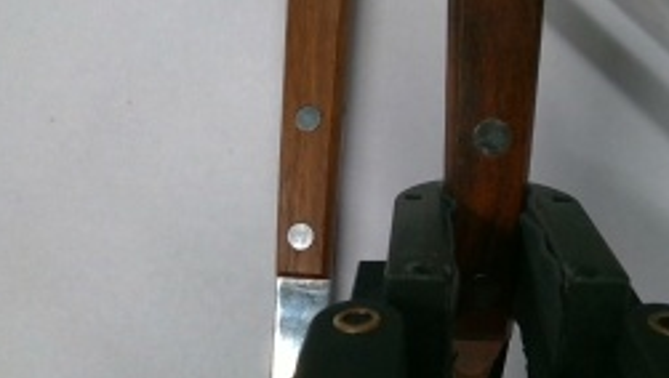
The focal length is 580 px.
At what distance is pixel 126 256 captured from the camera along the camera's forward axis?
0.497 ft

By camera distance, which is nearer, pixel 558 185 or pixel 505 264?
pixel 505 264

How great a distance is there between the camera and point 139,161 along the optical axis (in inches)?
6.02

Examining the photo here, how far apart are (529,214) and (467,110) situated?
1.9 cm

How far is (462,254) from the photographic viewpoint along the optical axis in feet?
0.294

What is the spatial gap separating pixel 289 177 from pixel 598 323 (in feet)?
0.275

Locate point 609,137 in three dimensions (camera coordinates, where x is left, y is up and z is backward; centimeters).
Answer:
(-6.5, 1.2, -13.0)

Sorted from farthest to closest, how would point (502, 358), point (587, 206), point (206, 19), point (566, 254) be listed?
point (206, 19) > point (587, 206) > point (502, 358) > point (566, 254)

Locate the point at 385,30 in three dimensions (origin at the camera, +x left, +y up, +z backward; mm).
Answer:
(-13, 39, -142)

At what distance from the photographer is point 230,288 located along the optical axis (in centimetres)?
14.5

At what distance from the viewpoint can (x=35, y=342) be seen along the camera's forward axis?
0.155 metres

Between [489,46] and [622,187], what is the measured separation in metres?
0.070

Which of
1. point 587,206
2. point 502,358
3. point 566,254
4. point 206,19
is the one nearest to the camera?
point 566,254

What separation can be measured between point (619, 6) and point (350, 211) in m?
0.082

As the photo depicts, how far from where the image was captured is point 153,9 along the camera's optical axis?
155mm

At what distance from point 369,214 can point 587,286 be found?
0.252ft

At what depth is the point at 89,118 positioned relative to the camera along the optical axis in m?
0.157

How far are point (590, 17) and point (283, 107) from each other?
0.252 feet

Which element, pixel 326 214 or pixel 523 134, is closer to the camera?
pixel 523 134

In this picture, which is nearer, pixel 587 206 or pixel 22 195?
pixel 587 206

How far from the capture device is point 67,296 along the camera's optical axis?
0.154 m

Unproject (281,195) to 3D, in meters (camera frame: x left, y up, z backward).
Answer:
(0.012, -0.002, -0.138)

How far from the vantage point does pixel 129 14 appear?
0.513 feet
